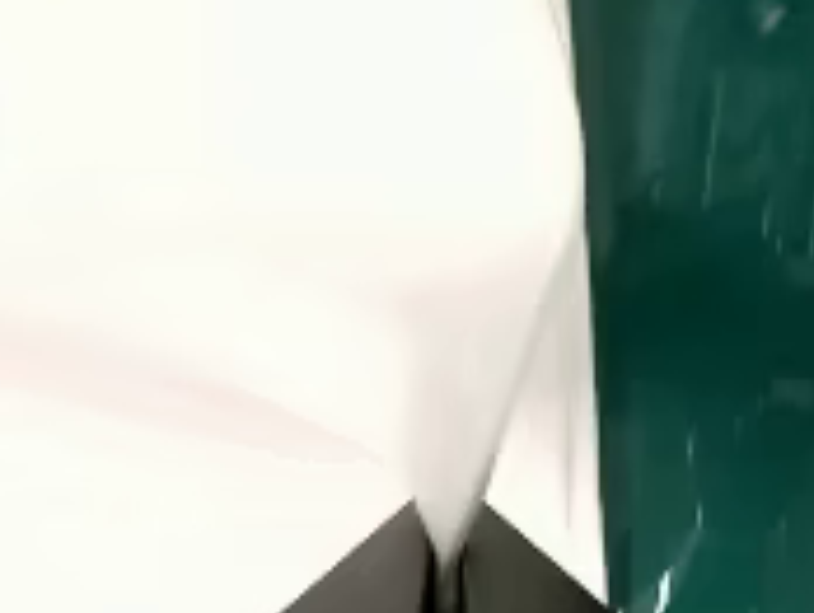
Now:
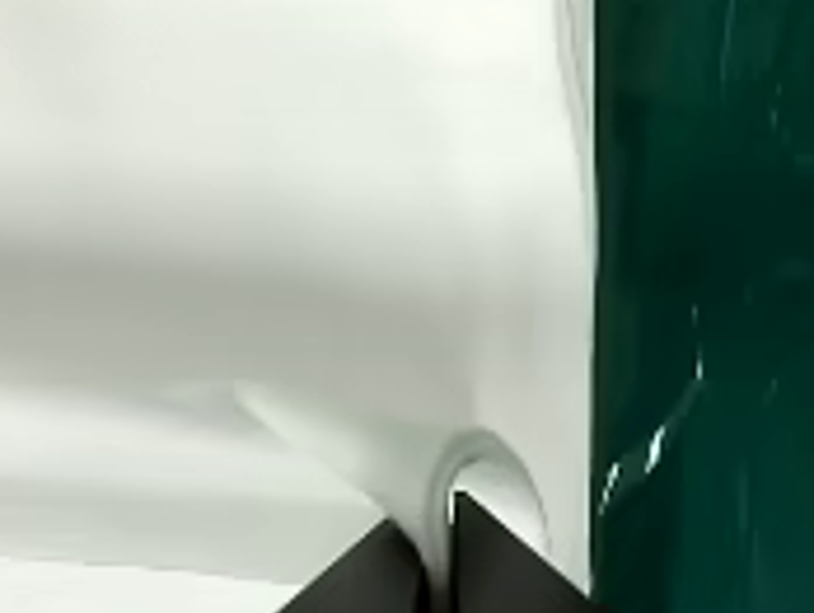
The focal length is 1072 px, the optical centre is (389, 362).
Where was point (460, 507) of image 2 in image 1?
on the gripper
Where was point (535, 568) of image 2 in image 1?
on the gripper
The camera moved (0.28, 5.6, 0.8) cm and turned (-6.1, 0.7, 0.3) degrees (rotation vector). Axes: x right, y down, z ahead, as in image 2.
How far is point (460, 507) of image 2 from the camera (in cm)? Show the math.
In image 1: it moves with the camera, so can't triangulate
Depth: about 15.9 cm
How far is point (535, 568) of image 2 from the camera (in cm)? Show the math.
In image 1: it moves with the camera, so can't triangulate
Depth: about 13.4 cm
